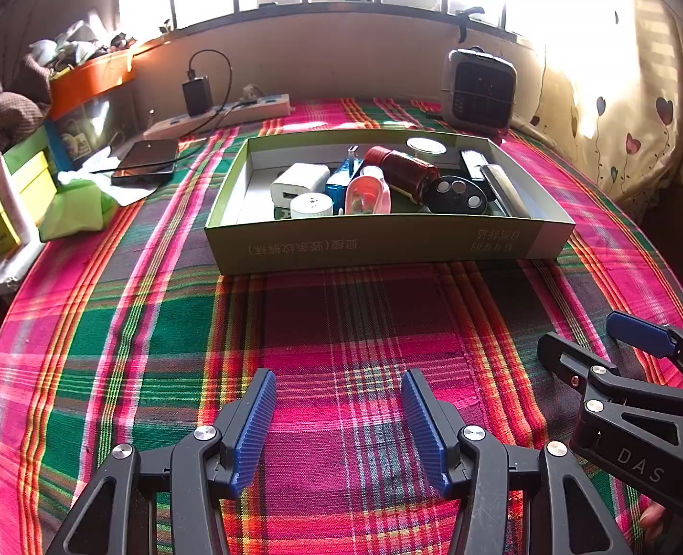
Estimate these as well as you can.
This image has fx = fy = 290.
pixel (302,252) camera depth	15.9 centimetres
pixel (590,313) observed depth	14.8 centimetres
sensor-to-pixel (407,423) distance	11.0 centimetres
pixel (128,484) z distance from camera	4.4 centimetres
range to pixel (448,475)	6.0 centimetres
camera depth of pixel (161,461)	6.0 centimetres
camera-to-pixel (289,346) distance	13.7 centimetres
